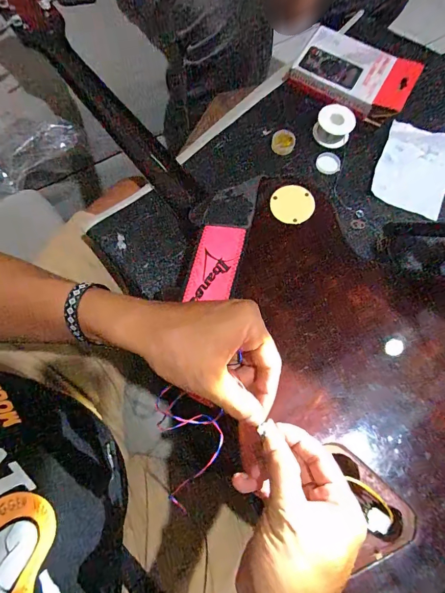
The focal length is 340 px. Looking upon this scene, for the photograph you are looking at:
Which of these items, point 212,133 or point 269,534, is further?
point 212,133

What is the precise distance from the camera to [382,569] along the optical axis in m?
0.295

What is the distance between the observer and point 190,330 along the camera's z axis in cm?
24.9

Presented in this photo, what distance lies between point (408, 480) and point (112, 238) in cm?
41.9

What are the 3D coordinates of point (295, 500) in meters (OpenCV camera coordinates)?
(0.051, 0.144, 0.243)

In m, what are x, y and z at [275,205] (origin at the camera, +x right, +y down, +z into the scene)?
(0.063, -0.109, 0.414)

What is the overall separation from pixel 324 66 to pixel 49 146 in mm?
504

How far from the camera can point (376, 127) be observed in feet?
1.711

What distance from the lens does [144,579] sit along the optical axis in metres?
0.396

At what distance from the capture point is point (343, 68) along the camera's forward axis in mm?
515

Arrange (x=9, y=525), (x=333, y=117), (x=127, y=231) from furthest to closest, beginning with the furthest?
(x=333, y=117) → (x=127, y=231) → (x=9, y=525)

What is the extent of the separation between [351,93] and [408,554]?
1.845ft

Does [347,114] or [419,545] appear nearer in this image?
[419,545]

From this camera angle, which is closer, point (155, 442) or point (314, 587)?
point (314, 587)

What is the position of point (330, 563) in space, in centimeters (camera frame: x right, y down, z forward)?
(6.9, 17.0, 22.0)

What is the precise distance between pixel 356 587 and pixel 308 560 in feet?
0.406

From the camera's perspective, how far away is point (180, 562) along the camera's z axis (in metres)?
0.414

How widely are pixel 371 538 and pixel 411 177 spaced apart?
45.3 centimetres

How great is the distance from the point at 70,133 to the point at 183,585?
2.370 feet

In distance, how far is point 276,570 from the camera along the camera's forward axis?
8.30 inches

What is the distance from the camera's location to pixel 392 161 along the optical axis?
501 mm

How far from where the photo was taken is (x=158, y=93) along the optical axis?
26.81 inches

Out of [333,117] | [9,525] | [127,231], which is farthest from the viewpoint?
[333,117]
